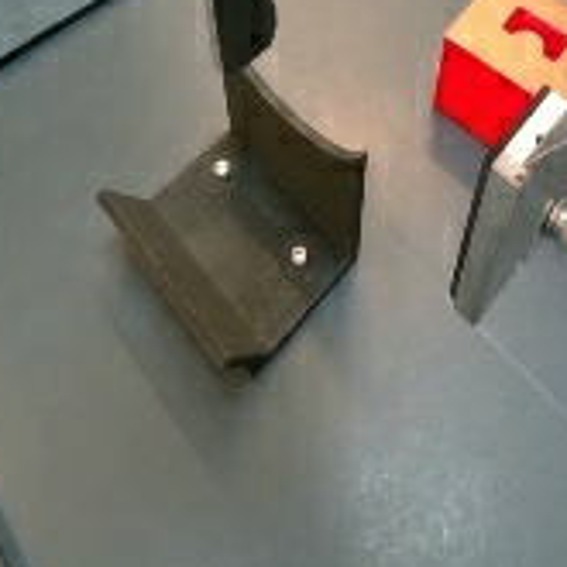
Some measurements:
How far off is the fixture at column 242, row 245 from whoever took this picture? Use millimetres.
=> Close to 341 millimetres.
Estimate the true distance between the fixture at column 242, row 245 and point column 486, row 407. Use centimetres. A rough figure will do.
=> Best guess: 16 centimetres.
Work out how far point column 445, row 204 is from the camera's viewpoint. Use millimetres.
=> Estimated at 356 millimetres.
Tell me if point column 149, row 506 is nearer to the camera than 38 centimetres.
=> Yes
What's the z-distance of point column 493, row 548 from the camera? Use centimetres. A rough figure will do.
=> That's 27 centimetres.
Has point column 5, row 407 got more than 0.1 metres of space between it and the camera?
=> Yes
